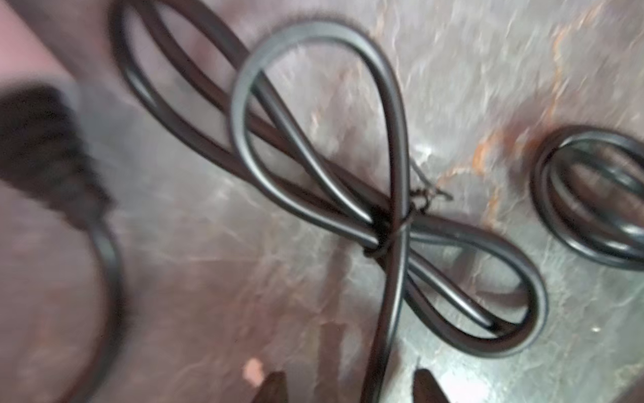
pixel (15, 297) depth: 10.2 centimetres
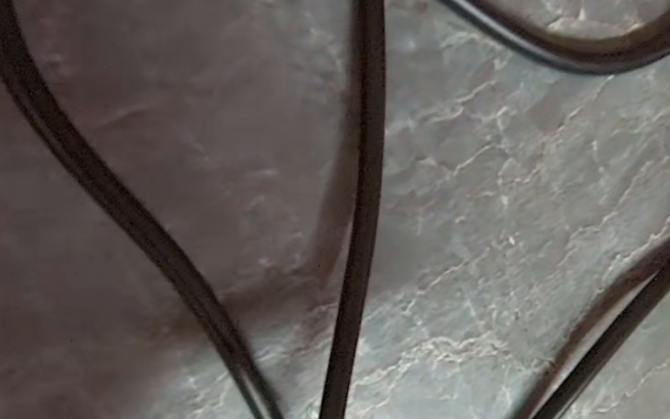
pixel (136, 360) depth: 11.6 centimetres
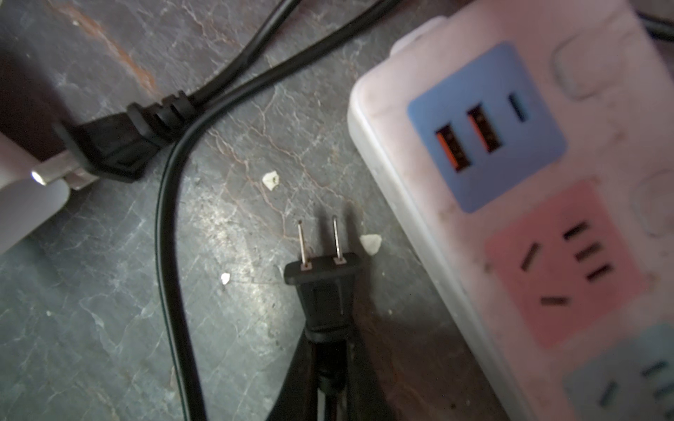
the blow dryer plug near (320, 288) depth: 8.3 centimetres
